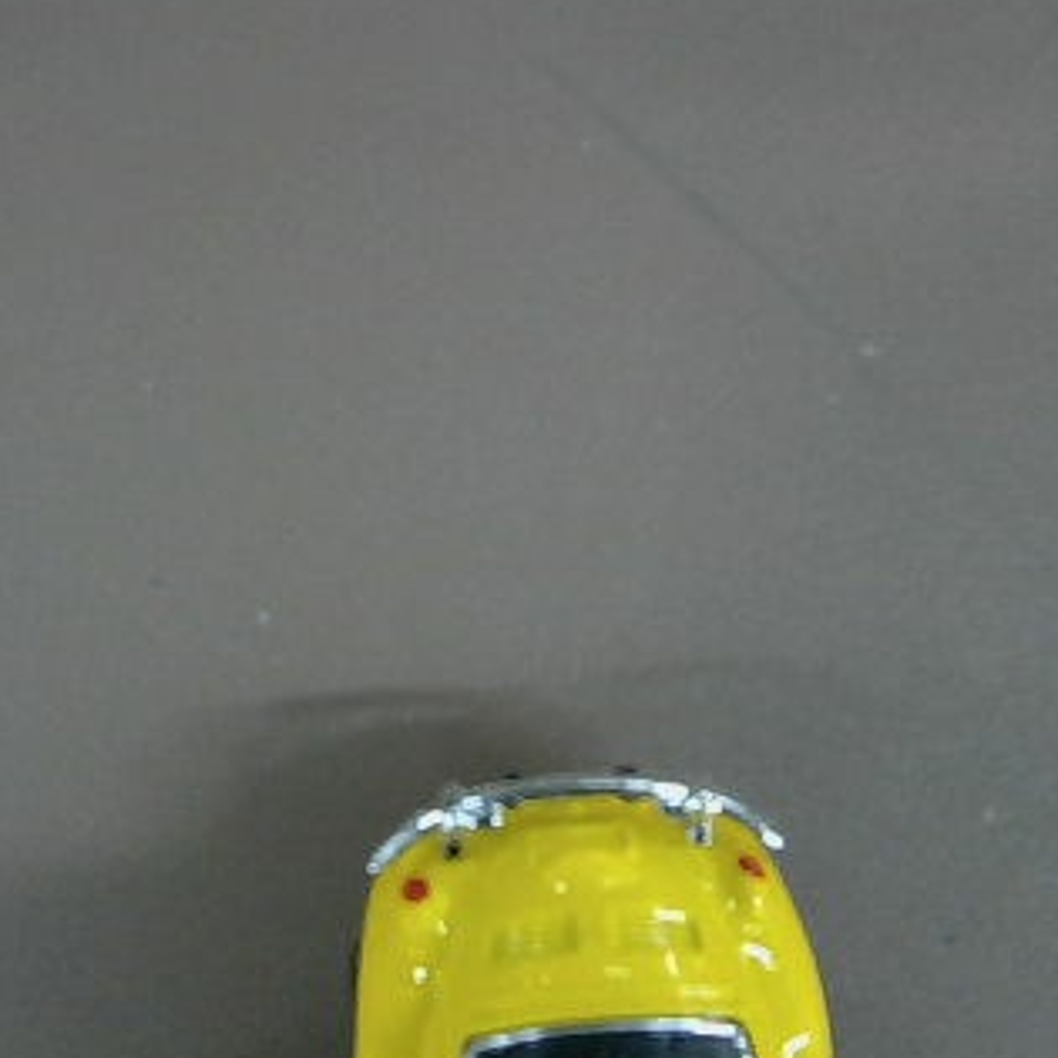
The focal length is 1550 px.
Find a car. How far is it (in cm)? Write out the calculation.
Location: (592, 1052)
Edges: (357, 1019), (827, 1019)
Apparent span = 827 - 357 = 470 px
Physical span: about 4.6 cm
Depth = focal length * physical span / apparent span = 1550 * 4.6 / 470 = 15.2 cm
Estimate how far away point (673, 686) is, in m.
0.182
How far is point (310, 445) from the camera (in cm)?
17.9
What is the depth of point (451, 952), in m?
0.150
